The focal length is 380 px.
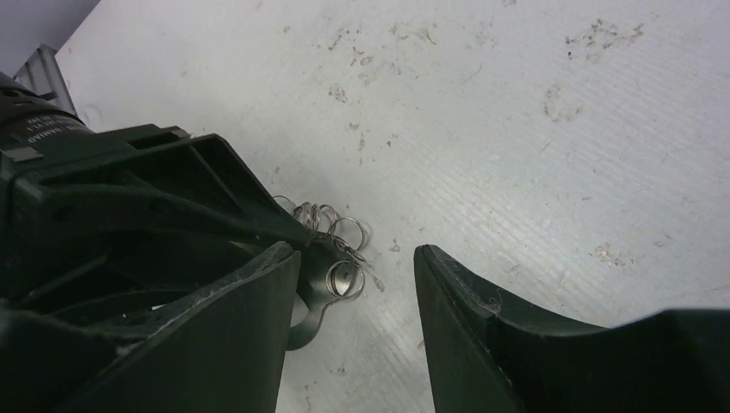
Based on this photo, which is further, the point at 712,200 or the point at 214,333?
the point at 712,200

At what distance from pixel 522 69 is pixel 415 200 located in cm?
10.4

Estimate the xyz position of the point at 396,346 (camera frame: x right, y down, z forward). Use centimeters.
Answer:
(1.9, 7.8, 20.8)

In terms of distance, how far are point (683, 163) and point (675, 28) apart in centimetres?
7.8

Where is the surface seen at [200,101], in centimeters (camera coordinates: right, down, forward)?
(-15.5, -10.0, 35.5)

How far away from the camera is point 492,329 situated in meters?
0.066

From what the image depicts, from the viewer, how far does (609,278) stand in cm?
17.6

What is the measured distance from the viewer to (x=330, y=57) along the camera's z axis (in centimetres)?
30.0

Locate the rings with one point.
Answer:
(344, 233)

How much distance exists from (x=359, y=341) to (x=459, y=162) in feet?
0.399

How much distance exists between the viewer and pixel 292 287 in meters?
0.145

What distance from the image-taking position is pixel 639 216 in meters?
0.178

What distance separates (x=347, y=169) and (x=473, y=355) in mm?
194

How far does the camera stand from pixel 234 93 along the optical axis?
336mm

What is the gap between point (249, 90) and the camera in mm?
329

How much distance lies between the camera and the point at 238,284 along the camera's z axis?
0.097m

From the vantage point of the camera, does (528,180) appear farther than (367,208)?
No

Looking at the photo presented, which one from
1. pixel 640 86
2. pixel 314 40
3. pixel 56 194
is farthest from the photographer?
pixel 314 40
